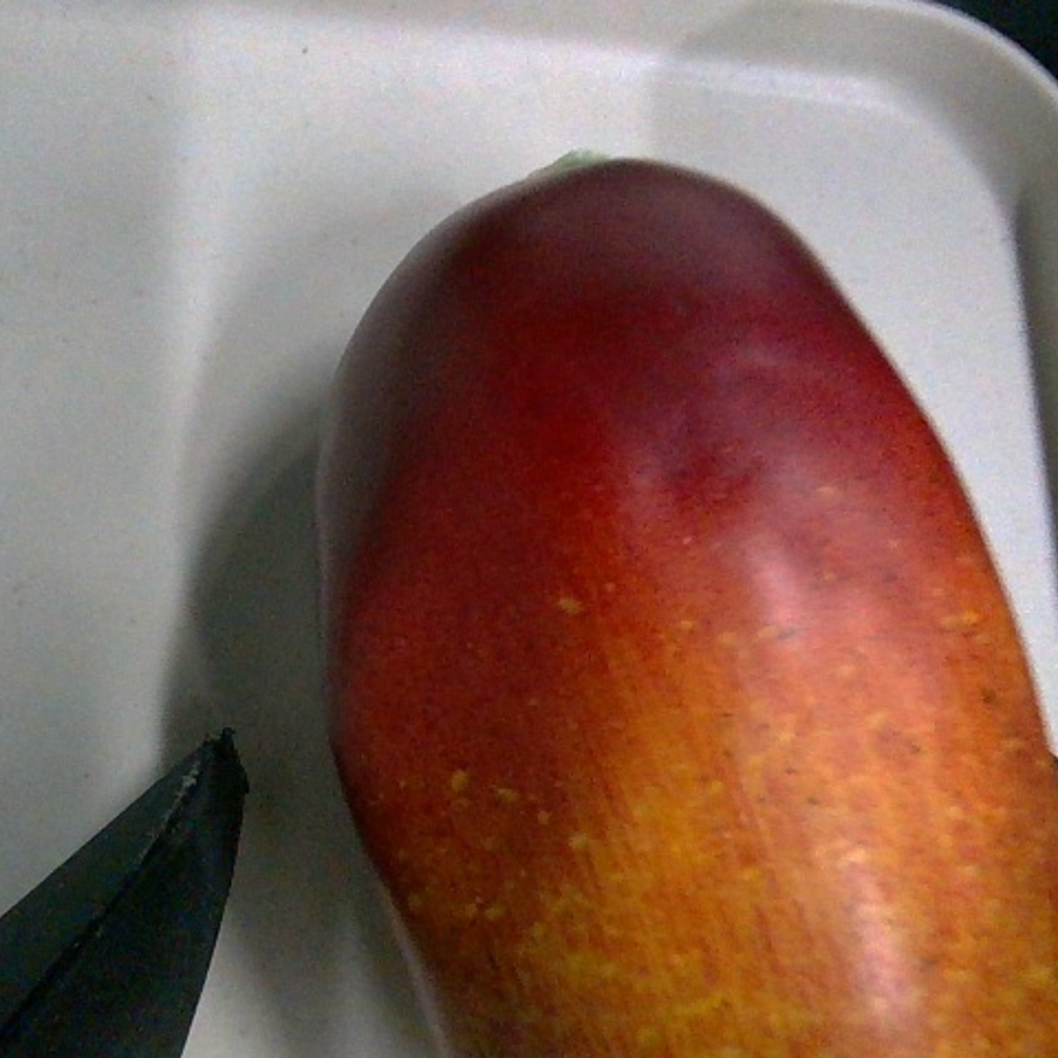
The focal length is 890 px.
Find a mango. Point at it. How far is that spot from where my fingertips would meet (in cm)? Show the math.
Where the fingertips would meet: at (594, 749), depth ≈ 10.0 cm
Mango: at (695, 640), depth ≈ 5.9 cm
Ahead = object depth - fingertip depth = 5.9 - 10.0 = -4.1 cm
Right of the fingertips ≈ 0.3 cm
Down from the fingertips ≈ -1.6 cm
Straight-line distance = √(ahead² + right² + down²) = √((-4.1)² + 0.3² + (-1.6)²) = 4.4 cm
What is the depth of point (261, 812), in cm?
9.9
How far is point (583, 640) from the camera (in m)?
0.060
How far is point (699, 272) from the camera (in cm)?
6.7
